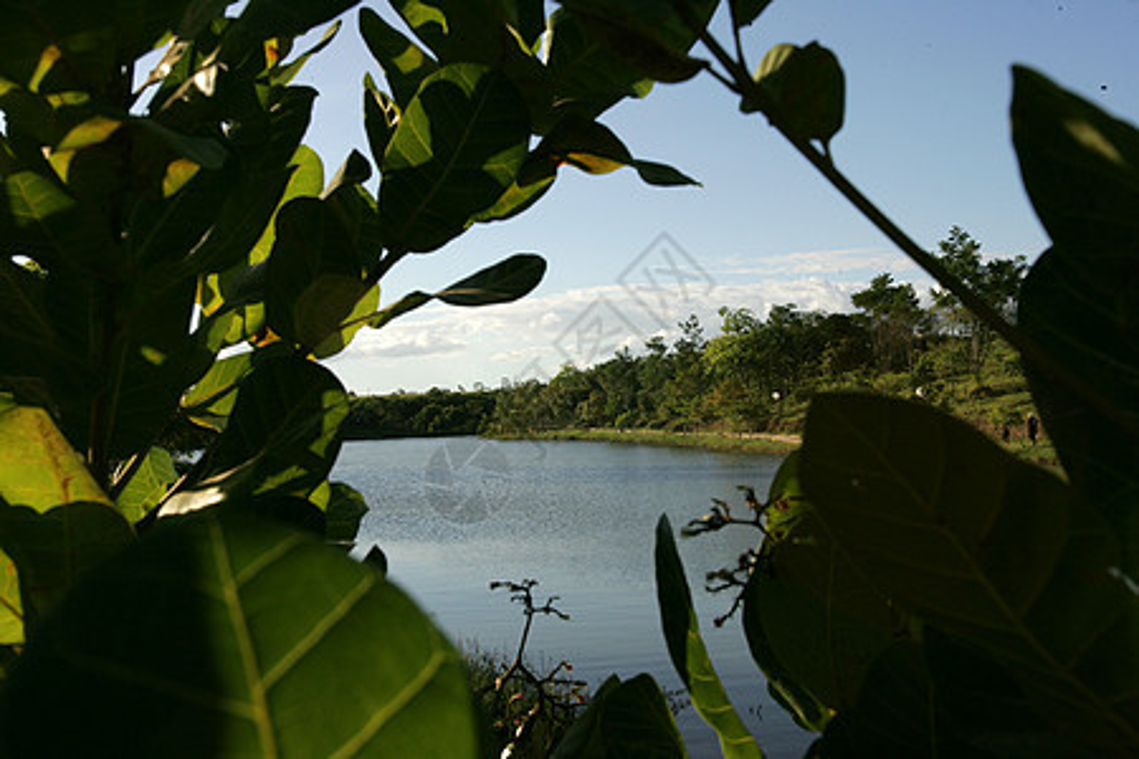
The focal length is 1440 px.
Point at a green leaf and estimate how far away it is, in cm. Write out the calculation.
Pixel: (451, 155)
Edges: (396, 249), (499, 74)
Apparent span = √((499 − 396)² + (249 − 74)²) = 203 px
Actual span ≈ 11.9 cm
Depth = focal length × actual span / apparent span = 1440 × 11.9 / 203 = 84.4 cm
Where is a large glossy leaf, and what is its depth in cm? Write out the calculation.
Pixel: (811, 610)
Edges: (783, 464), (826, 722)
Apparent span = √((826 − 783)² + (722 − 464)²) = 262 px
Actual span ≈ 15.2 cm
Depth = focal length × actual span / apparent span = 1440 × 15.2 / 262 = 83.5 cm
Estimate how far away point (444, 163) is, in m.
0.85
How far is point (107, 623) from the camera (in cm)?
83.0
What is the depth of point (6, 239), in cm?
84.6
